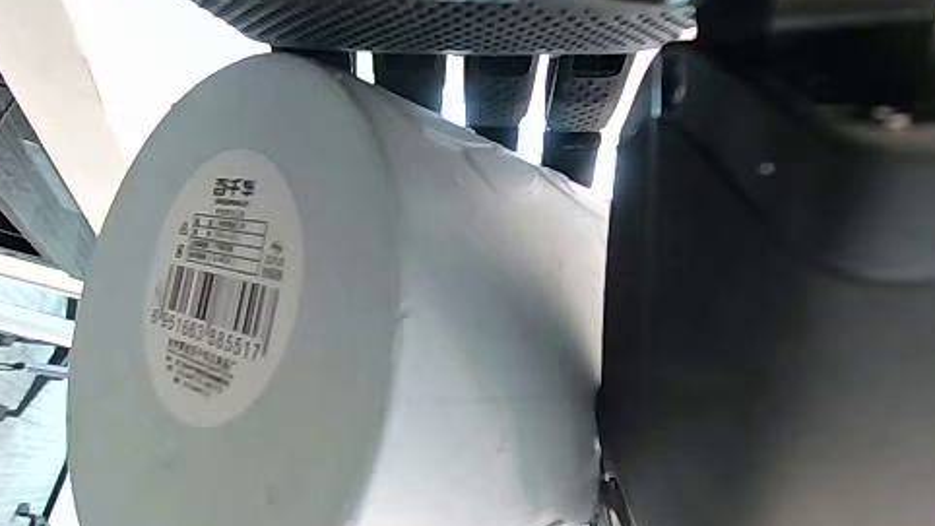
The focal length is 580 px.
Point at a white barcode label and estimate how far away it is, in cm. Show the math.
Location: (222, 315)
Endpoints: (207, 425), (242, 152)
Apparent span = √((242 − 207)² + (425 − 152)²) = 275 px
True span ≈ 3.2 cm
Depth = focal length × true span / apparent span = 580 × 3.2 / 275 = 6.7 cm
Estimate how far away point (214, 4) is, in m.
0.069
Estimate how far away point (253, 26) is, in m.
0.076
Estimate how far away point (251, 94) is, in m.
0.074
